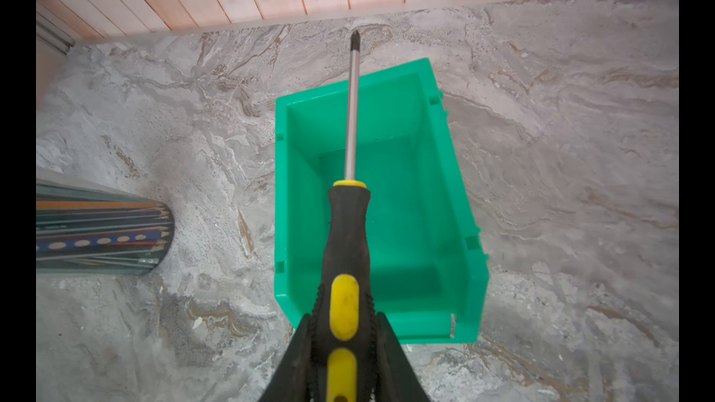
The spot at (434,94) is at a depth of 15cm.
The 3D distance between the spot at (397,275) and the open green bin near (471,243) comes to 9cm.
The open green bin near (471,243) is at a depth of 12cm.
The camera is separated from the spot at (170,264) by 26cm.
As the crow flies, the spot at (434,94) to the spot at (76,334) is 44cm.
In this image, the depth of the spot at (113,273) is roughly 24cm.
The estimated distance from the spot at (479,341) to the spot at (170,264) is 31cm.
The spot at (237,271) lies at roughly 23cm from the camera.
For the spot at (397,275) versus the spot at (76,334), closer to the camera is the spot at (397,275).
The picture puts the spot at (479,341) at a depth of 17cm.
